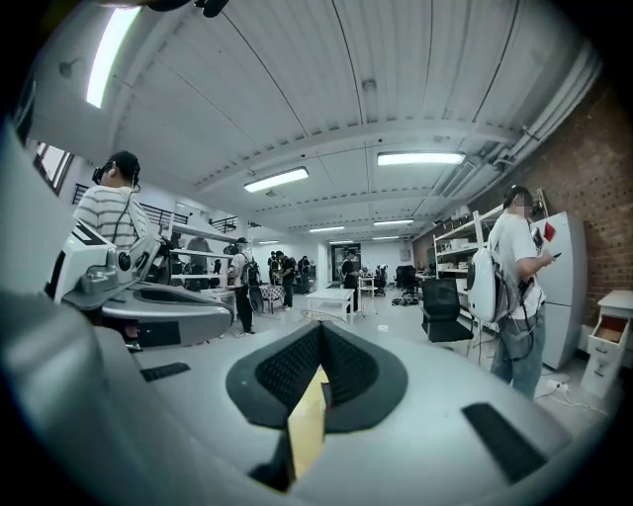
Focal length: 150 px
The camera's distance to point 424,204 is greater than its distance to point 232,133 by 6.9 feet.
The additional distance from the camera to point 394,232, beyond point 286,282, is 3.0 feet.
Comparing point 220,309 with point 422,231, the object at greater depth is point 422,231.
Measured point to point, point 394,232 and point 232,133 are 17.3 feet apart.
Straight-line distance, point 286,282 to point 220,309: 13.8 feet.
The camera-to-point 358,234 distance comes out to 17.1 feet.
